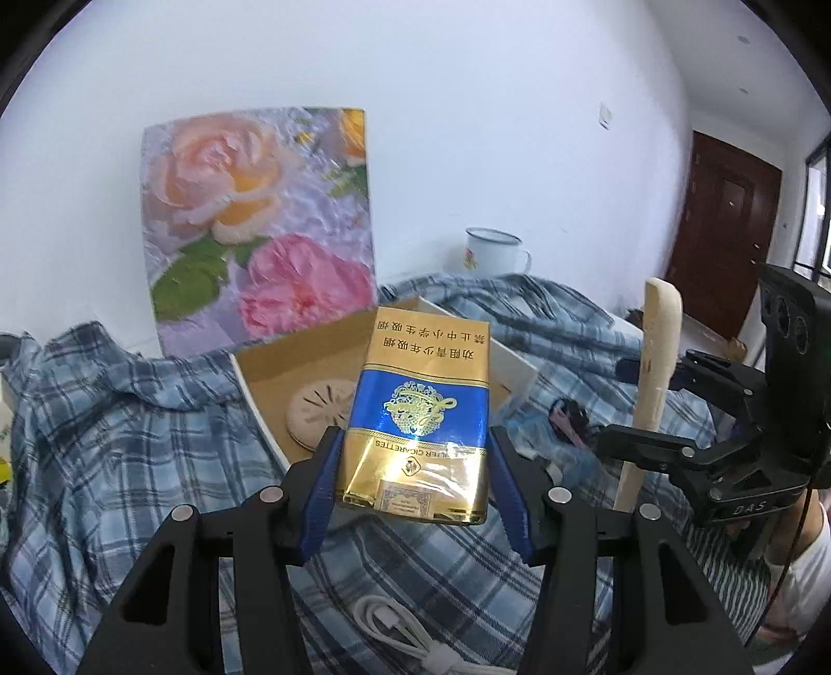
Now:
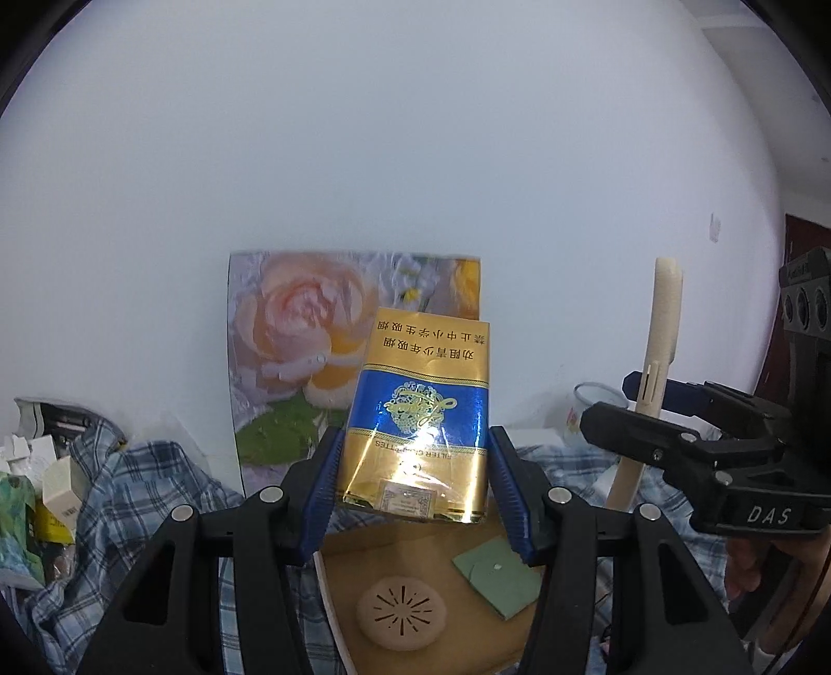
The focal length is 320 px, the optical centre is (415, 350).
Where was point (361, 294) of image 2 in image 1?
[260, 140]
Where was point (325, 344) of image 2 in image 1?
[229, 185]
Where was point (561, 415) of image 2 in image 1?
[457, 261]
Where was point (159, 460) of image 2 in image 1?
[81, 343]
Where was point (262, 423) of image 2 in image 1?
[175, 271]
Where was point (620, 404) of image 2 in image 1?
[512, 242]
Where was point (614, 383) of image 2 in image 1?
[506, 238]
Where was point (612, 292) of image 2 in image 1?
[495, 152]
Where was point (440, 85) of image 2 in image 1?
out of view
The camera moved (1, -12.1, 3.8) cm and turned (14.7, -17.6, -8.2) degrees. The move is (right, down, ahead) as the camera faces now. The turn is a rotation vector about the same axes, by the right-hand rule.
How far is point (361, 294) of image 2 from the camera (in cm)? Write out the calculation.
In image 1: (260, 140)
Lens distortion: too large to triangulate
Depth ~ 34.7 cm
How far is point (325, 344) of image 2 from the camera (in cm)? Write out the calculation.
In image 1: (229, 185)
Lens distortion: too large to triangulate
Depth ~ 34.1 cm
